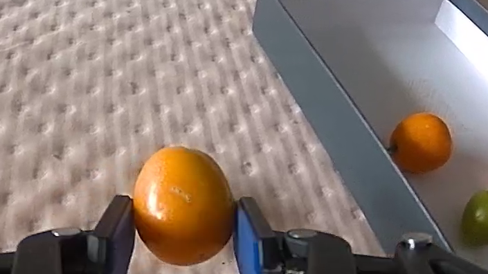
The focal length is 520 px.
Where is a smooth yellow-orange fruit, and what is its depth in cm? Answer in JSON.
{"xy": [183, 214], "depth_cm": 13.6}
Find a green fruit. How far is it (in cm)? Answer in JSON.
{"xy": [486, 217], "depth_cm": 20.8}
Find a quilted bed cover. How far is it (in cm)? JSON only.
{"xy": [21, 43], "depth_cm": 30.5}
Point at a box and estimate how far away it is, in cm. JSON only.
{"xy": [332, 98], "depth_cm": 24.8}
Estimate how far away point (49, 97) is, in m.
0.271
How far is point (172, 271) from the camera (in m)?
0.202
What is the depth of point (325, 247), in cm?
9.7
